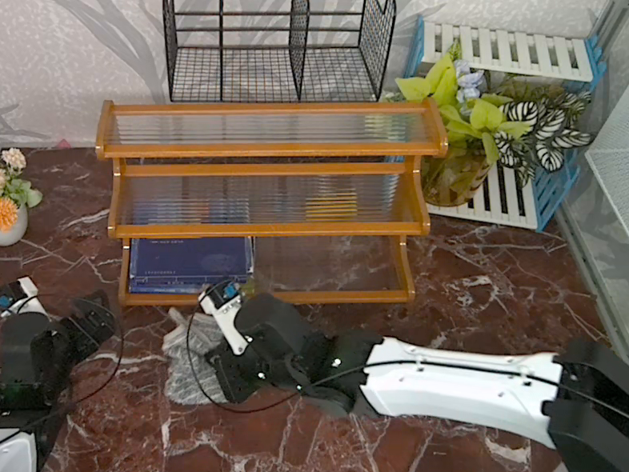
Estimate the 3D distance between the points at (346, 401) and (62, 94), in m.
0.839
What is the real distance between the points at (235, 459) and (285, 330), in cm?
32.4
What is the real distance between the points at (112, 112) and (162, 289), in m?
0.308
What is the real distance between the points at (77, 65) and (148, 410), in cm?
64.1
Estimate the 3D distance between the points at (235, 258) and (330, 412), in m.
0.412
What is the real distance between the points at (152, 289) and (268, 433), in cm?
29.3
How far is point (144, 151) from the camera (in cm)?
82.1
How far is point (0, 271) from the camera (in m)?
1.043
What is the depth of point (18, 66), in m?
1.120
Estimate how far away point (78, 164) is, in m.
1.203
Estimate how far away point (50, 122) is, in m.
1.224
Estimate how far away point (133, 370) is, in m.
0.927
